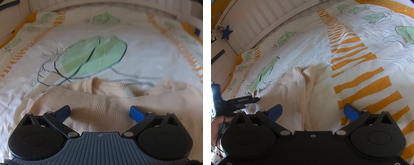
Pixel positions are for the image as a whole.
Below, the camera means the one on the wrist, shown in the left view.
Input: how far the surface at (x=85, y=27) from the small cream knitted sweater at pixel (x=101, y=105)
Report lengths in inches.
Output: 20.4 in
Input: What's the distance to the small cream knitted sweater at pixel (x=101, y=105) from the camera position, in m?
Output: 0.148 m
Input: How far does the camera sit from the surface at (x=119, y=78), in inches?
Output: 7.6 in
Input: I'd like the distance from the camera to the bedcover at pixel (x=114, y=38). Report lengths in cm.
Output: 32.8 cm
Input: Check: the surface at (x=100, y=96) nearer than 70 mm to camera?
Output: no
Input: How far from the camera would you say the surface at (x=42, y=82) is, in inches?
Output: 8.1 in
